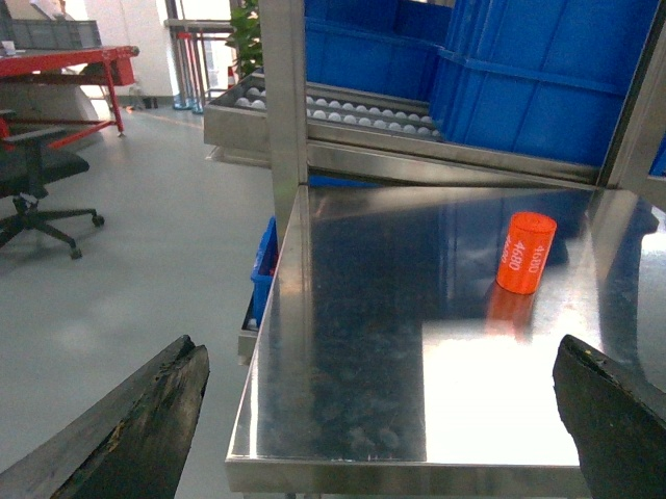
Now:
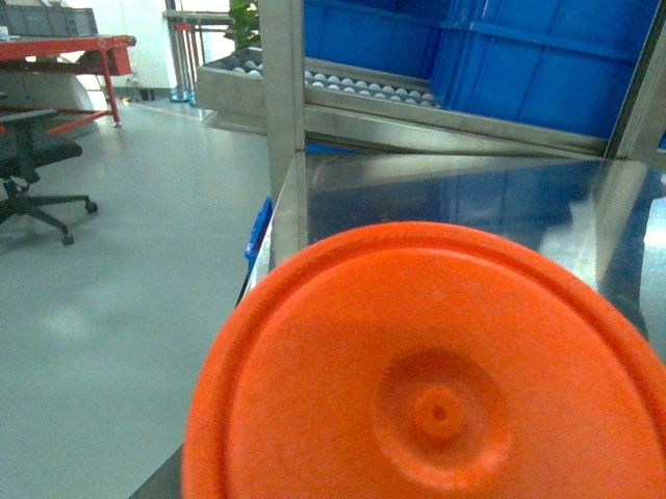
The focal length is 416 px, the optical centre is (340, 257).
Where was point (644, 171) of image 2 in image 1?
[634, 202]
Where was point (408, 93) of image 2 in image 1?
[407, 116]
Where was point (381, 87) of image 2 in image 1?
[381, 111]
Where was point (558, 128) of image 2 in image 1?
[552, 156]
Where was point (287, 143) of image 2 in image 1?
[291, 178]
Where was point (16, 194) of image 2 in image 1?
[25, 210]
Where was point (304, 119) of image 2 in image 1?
[307, 154]
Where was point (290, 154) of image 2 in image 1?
[294, 188]
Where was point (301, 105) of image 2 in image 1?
[304, 142]
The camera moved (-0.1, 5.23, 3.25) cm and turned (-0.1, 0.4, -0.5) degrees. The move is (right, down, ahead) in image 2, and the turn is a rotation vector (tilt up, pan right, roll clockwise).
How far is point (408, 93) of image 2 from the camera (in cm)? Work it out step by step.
In image 1: (407, 116)
Lens distortion: small
Without the rotation = (407, 116) rotated by (0.1, -0.4, 0.5) degrees = (405, 116)
Disparity in y = 116 − 93 = 23 px
Pixels from centre = 116 − 257 = -141 px
Depth = (focal length × move down − pixels from centre × move ahead) / disparity = (416 × 5.23 − (-141) × 3.25) / 23 = (2175.68 − (-458.25)) / 23 = 2633.93 / 23 = 114.5 cm
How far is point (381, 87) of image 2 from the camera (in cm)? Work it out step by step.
In image 1: (381, 111)
Lens distortion: small
Without the rotation = (381, 111) rotated by (0.1, -0.4, 0.5) degrees = (379, 111)
Disparity in y = 111 − 87 = 24 px
Pixels from centre = 111 − 257 = -146 px
Depth = (focal length × move down − pixels from centre × move ahead) / disparity = (416 × 5.23 − (-146) × 3.25) / 24 = (2175.68 − (-474.5)) / 24 = 2650.18 / 24 = 110.4 cm
